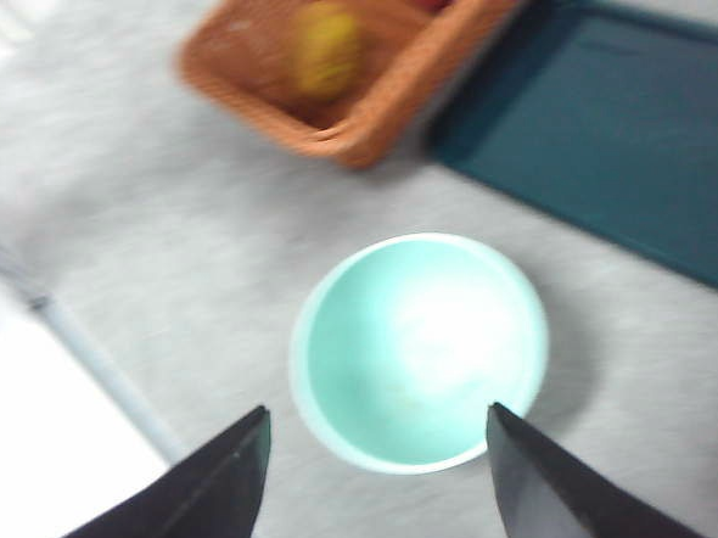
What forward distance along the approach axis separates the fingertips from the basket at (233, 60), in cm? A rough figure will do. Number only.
36
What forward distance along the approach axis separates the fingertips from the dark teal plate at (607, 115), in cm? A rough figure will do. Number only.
25
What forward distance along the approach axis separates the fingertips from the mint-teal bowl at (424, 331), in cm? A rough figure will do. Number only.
19
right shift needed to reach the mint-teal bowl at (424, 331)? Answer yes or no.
Yes
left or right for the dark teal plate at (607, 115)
right
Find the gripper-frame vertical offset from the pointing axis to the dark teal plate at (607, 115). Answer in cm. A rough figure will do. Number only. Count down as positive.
-5
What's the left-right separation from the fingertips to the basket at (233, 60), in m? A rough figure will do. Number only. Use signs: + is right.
-0.11
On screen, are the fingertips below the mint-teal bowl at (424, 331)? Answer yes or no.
Yes
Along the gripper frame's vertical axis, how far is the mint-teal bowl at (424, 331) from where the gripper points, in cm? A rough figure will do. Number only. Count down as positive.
7
